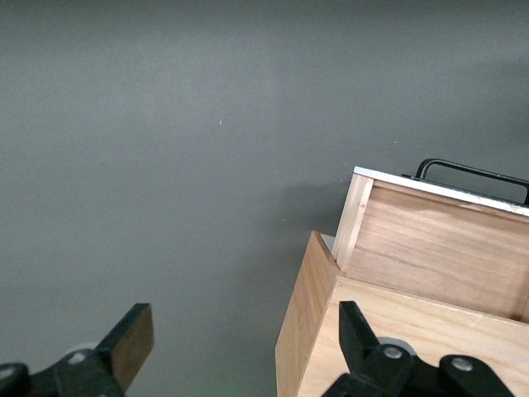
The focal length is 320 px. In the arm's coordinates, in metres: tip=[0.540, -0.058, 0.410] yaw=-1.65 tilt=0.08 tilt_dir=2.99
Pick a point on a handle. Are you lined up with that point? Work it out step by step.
Handle: at (423, 169)
Spot straight below the gripper: (262, 196)
Offset right in the picture ~ 0.212 m
Offset up in the picture ~ 0.056 m
Picture right, in the arm's axes = (cos(yaw), sin(yaw)) = (cos(-1.65), sin(-1.65)) = (-0.079, -0.997)
Picture up, in the arm's axes = (-sin(yaw), cos(yaw)) = (0.997, -0.079)
Move = offset right * picture right + offset up * picture up = 0.212 * (-0.079, -0.997) + 0.056 * (0.997, -0.079) = (0.039, -0.216) m
New position = tip + move = (0.540, -0.058) + (0.039, -0.216) = (0.579, -0.274) m
Distance to move = sqrt(0.039**2 + (-0.216)**2) = 0.219 m
Lined up (within 0.02 m)? 0.219 >= 0.02, so no
